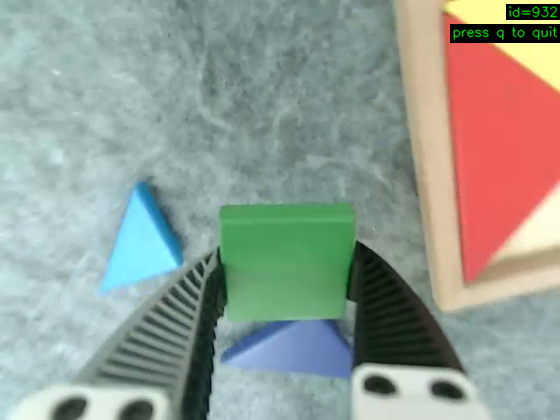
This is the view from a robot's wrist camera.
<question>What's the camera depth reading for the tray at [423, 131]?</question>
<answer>12.4 centimeters</answer>
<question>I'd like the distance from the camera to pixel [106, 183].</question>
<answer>13.6 centimeters</answer>
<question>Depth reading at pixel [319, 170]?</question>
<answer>13.6 centimeters</answer>
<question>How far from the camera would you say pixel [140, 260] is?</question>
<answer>14.2 centimeters</answer>
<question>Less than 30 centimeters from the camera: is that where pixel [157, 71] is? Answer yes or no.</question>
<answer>yes</answer>
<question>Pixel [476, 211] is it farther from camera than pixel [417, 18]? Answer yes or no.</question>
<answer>yes</answer>
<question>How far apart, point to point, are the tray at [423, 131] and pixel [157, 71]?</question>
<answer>8.4 centimeters</answer>
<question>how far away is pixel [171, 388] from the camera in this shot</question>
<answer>7.5 centimeters</answer>
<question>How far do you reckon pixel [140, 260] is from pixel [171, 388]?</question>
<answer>7.4 centimeters</answer>
